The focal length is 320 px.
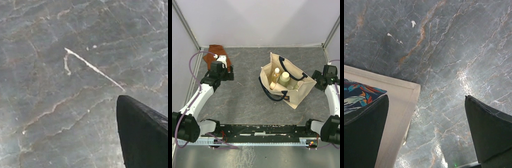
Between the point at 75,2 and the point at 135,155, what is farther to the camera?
the point at 75,2

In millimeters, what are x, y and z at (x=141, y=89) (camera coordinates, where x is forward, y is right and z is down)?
(319, 53, 4)

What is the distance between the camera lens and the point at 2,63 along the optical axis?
291 mm

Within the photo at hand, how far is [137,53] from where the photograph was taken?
1.040 feet

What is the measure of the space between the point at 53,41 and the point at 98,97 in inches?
2.63

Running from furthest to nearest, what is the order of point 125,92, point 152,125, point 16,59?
point 125,92, point 16,59, point 152,125

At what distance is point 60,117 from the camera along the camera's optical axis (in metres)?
0.30

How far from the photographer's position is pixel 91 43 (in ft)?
1.01

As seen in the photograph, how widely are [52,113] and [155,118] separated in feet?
0.63

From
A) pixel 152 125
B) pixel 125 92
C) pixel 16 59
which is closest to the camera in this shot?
pixel 152 125

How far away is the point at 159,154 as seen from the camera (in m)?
0.11

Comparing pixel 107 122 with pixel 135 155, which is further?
pixel 107 122

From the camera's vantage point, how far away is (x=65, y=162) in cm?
30.6

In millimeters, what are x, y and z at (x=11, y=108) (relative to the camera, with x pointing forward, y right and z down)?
(294, -67, 22)

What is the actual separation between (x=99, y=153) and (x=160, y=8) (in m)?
0.15

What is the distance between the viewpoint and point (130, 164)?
0.14 meters

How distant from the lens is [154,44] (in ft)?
1.05

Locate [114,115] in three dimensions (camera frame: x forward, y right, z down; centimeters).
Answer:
(31.4, 2.7, 2.9)

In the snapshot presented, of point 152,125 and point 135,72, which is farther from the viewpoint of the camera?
point 135,72

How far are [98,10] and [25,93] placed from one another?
10.4 cm

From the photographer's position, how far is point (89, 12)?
0.31 meters

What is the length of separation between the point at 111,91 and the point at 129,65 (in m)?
0.03

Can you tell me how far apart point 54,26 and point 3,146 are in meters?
0.12
